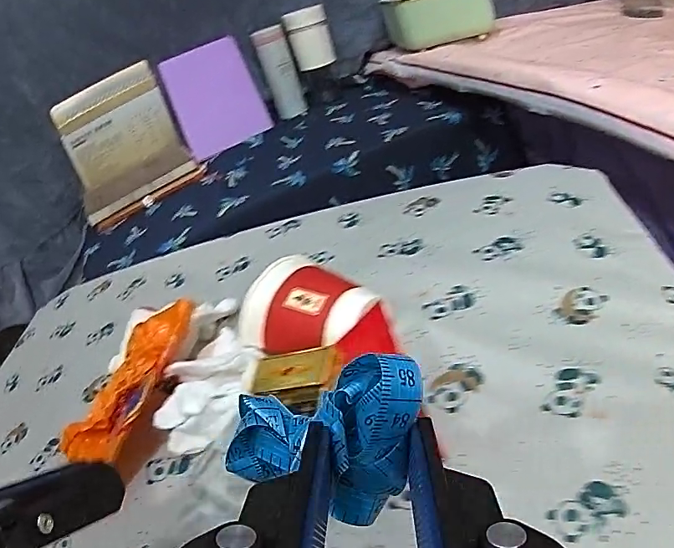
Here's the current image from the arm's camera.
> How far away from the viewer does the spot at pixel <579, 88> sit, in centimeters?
51.6 cm
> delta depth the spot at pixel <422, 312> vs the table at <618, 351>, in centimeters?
8.5 cm
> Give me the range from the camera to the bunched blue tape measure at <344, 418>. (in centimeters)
12.0 cm
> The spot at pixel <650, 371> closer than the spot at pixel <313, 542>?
No
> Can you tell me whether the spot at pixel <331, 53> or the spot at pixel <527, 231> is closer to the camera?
The spot at pixel <527, 231>
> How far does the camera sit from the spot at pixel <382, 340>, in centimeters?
28.8 cm
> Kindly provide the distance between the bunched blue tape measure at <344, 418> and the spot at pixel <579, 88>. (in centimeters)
53.9 cm
